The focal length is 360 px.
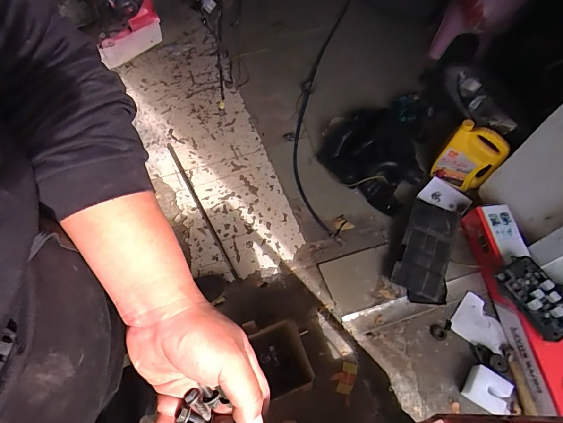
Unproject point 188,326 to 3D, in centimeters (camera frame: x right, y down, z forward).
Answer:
(-7.4, 9.1, 27.8)

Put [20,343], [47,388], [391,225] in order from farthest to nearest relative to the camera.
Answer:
[391,225]
[47,388]
[20,343]

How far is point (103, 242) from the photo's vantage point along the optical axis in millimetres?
285

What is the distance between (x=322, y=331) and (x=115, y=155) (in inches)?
45.15

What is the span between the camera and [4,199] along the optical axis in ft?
0.73

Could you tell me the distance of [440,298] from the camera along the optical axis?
1.37 meters

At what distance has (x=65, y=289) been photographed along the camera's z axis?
263 mm

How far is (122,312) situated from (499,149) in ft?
4.90

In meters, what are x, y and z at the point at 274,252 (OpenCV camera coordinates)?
(-0.032, 0.160, 1.412)

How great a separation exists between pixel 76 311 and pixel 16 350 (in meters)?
0.07

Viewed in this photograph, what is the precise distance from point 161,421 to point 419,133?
1622mm

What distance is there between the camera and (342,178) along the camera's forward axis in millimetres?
1537

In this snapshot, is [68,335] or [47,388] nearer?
[47,388]

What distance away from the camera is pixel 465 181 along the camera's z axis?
1557 mm

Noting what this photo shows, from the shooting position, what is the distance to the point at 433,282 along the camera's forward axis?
136.4 centimetres

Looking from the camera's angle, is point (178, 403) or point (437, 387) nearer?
point (178, 403)

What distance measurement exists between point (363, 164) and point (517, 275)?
2.122 ft

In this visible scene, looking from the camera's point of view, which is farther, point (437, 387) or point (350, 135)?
point (350, 135)

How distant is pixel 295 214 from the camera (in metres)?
1.49

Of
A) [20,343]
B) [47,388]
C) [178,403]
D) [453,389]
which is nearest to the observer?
[20,343]

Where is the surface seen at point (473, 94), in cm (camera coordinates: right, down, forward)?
(88.5, -54.1, 177.1)

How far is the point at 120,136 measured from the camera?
298 millimetres

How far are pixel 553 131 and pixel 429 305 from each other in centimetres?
68.3
